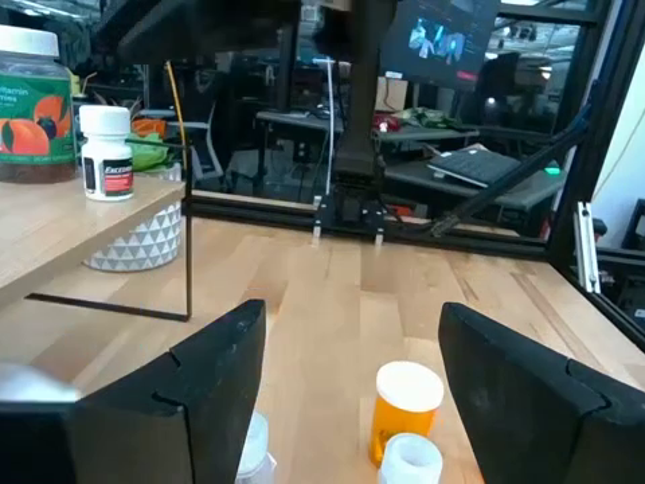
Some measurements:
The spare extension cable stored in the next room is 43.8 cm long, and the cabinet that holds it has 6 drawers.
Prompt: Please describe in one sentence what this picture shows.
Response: The picture shows a wooden work surface seen between two black gripper fingers, with several bottles and containers on it and on a raised wooden shelf, and a cluttered workspace in the background.

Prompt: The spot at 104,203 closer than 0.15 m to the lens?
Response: No

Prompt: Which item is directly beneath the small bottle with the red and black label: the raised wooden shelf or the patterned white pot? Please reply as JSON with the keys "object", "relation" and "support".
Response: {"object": "small bottle with red and black label", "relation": "on", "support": "raised wooden shelf"}

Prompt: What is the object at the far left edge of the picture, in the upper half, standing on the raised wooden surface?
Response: A large jar of vitamin supplements

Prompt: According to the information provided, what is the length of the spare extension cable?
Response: The spare extension cable is 43.8 cm long.

